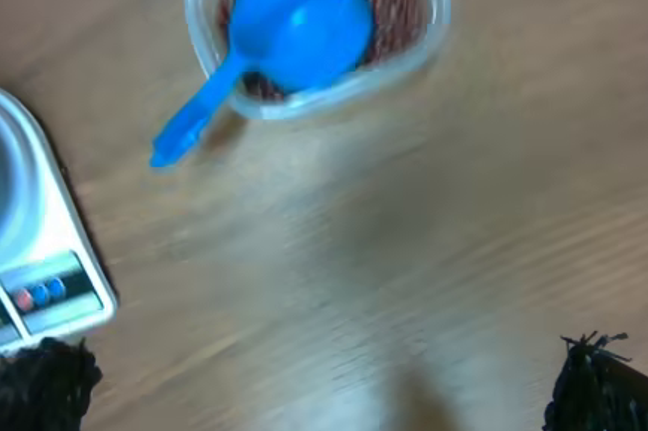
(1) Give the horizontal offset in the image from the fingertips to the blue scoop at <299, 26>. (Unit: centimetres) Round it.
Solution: left: 2
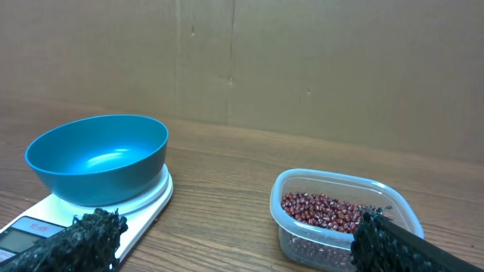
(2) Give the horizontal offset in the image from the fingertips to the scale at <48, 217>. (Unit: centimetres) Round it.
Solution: left: 24
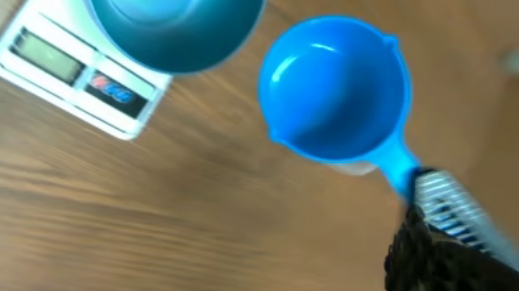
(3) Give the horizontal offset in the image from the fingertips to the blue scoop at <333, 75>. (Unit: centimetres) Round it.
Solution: right: 9
